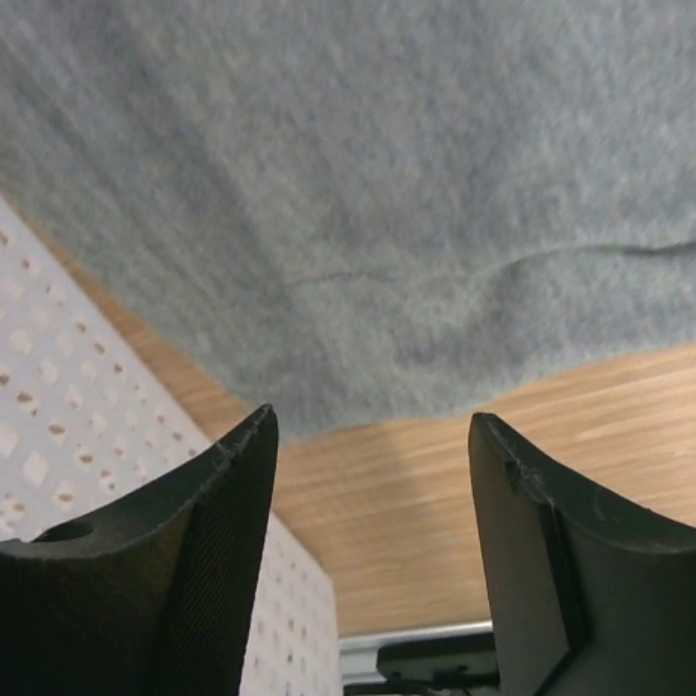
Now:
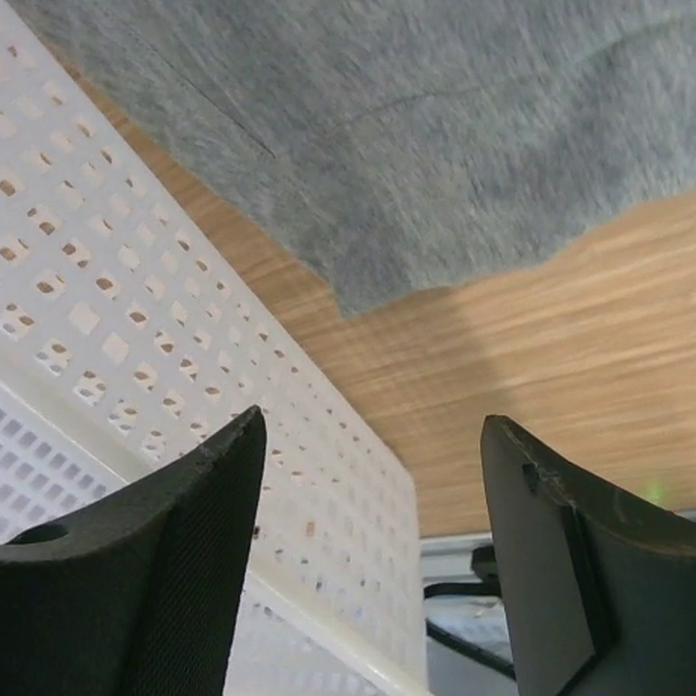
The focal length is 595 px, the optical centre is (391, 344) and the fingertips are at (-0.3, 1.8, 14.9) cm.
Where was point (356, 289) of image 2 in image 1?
[286, 423]
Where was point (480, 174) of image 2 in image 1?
[405, 341]
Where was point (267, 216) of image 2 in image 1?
[204, 354]
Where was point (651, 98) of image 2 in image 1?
[545, 303]
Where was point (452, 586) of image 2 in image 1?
[358, 687]
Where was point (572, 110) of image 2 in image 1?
[483, 302]
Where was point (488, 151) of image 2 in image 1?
[412, 324]
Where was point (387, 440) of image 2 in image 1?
[309, 547]
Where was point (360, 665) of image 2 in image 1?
out of view
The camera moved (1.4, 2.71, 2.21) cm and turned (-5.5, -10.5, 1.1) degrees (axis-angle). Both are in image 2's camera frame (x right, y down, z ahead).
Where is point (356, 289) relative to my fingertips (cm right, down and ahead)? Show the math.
In image 1: (286, 423)
Lens distortion: small
Without the rotation = (286, 423) rotated by (5.5, 10.5, -1.1) degrees = (398, 365)
Parallax in y = 365 - 289 = 76 px
Pixels from centre = 365 - 344 = 21 px
Depth = (focal length × move down - pixels from centre × move ahead) / parallax = (595 × 2.71 - 21 × 2.21) / 76 = (1612.45 - 46.41) / 76 = 1566.04 / 76 = 20.6 cm
Right of the camera = (x - centre x) × depth / focal length = (356 - 391) × 20.6 / 595 = -1.2 cm
Down from the camera = (y - centre y) × depth / focal length = (289 - 344) × 20.6 / 595 = -1.9 cm
Offset = (right, down, depth) - fingertips = (-1.2, -1.9, 20.6) - (-0.3, 1.8, 14.9) = (-0.9, -3.7, 5.7) cm
Would closing now pinch that exact spot? no
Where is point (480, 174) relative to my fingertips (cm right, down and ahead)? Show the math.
In image 1: (405, 341)
Lens distortion: small
Without the rotation = (405, 341) rotated by (5.5, 10.5, -1.1) degrees = (516, 281)
Parallax in y = 281 - 174 = 107 px
Pixels from centre = 281 - 344 = -63 px
Depth = (focal length × move down - pixels from centre × move ahead) / parallax = (595 × 2.71 - (-63) × 2.21) / 107 = (1612.45 - (-139.23)) / 107 = 1751.68 / 107 = 16.4 cm
Right of the camera = (x - centre x) × depth / focal length = (480 - 391) × 16.4 / 595 = 2.5 cm
Down from the camera = (y - centre y) × depth / focal length = (174 - 344) × 16.4 / 595 = -4.7 cm
Offset = (right, down, depth) - fingertips = (2.5, -4.7, 16.4) - (-0.3, 1.8, 14.9) = (2.8, -6.5, 1.5) cm
Would closing now pinch that exact spot? no
